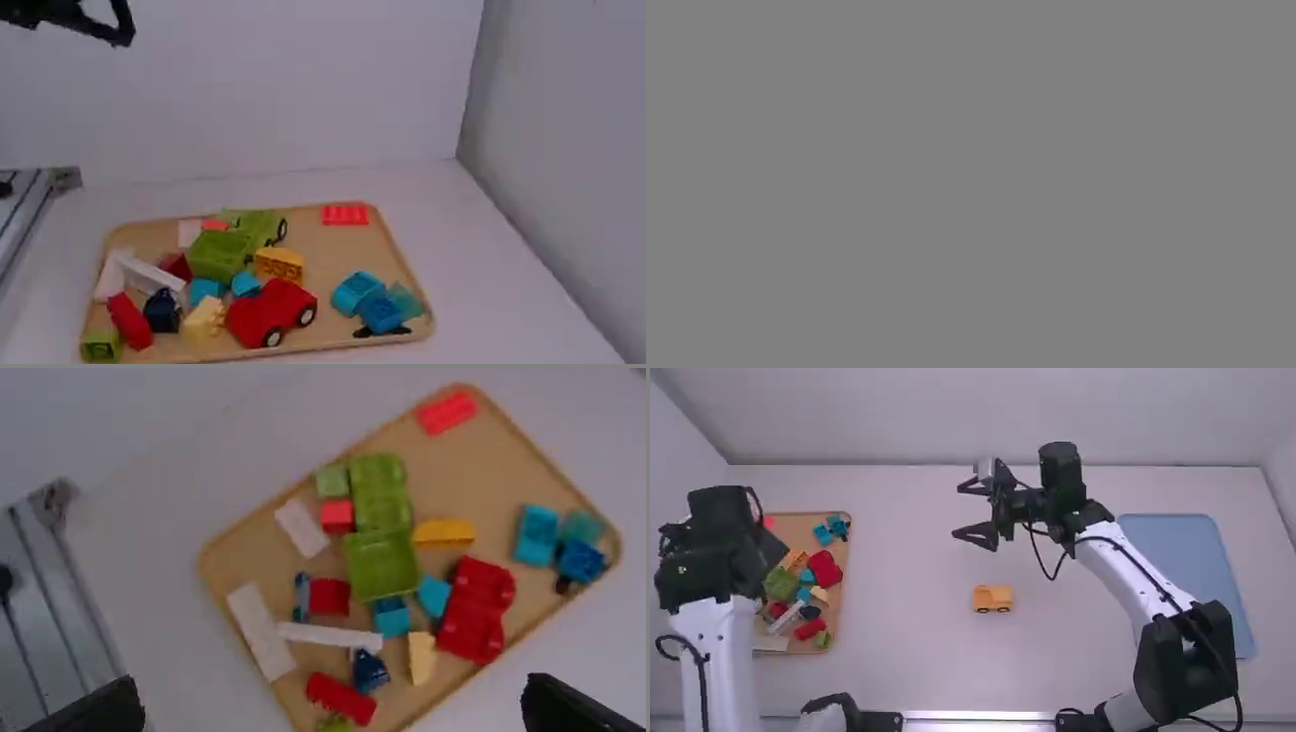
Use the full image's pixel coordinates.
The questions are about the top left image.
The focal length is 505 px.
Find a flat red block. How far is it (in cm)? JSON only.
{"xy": [345, 213], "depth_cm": 71.3}
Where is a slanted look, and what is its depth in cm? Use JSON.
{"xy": [280, 263], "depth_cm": 59.2}
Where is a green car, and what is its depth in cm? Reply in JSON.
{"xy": [255, 227], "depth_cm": 65.7}
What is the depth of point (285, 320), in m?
0.521
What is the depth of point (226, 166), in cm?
82.9
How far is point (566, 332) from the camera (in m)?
0.524
